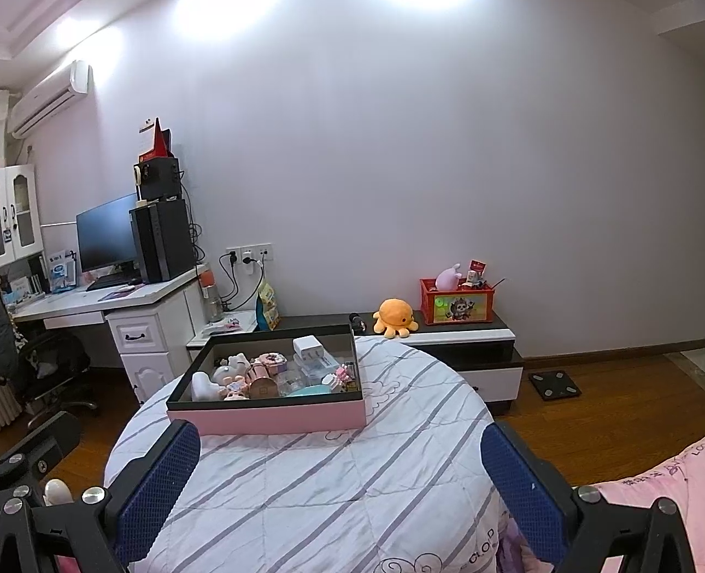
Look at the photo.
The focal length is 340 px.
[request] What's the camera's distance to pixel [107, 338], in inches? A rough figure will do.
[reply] 74 inches, roughly.
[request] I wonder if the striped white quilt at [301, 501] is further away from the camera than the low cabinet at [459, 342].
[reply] No.
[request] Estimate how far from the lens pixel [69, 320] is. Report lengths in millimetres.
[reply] 1218 millimetres or so.
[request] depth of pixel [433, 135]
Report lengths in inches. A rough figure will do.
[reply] Around 59 inches.
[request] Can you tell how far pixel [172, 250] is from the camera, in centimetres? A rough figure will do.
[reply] Looks like 142 centimetres.
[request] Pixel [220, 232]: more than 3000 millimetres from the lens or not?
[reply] No.
